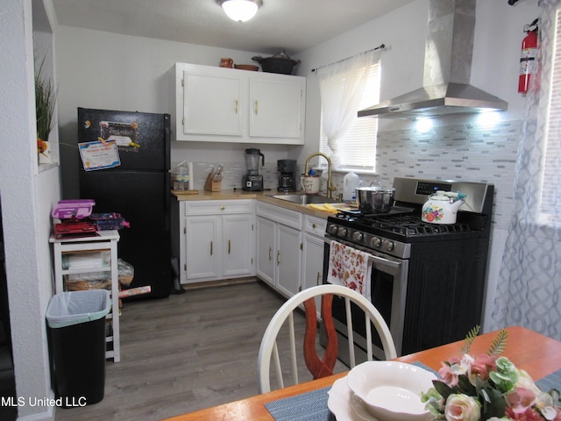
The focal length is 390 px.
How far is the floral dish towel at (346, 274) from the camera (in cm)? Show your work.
Endpoints: (330, 240), (370, 300)
Physical size ≈ 41.0 cm
Size in pixels = sqrt((370 - 330)^2 + (300 - 240)^2) = 72 px
Distance = focal length * physical size / size in pixels = 390 * 41.0 / 72 = 222.1 cm
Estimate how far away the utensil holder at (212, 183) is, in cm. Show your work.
Endpoints: (211, 173), (211, 192)
Physical size ≈ 18.8 cm
Size in pixels = 192 - 173 = 19 px
Distance = focal length * physical size / size in pixels = 390 * 18.8 / 19 = 385.9 cm
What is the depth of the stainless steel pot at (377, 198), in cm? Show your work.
Endpoints: (356, 199), (394, 199)
Physical size ≈ 23.4 cm
Size in pixels = 394 - 356 = 38 px
Distance = focal length * physical size / size in pixels = 390 * 23.4 / 38 = 240.2 cm
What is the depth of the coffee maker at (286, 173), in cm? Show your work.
Endpoints: (286, 159), (286, 191)
Physical size ≈ 34.4 cm
Size in pixels = 191 - 159 = 32 px
Distance = focal length * physical size / size in pixels = 390 * 34.4 / 32 = 419.2 cm
